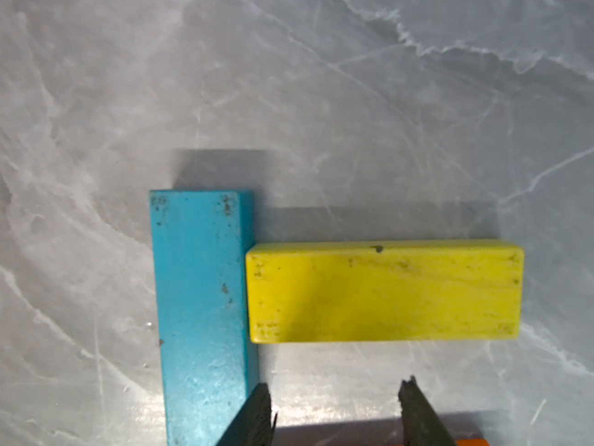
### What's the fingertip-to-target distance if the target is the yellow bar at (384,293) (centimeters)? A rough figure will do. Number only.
3

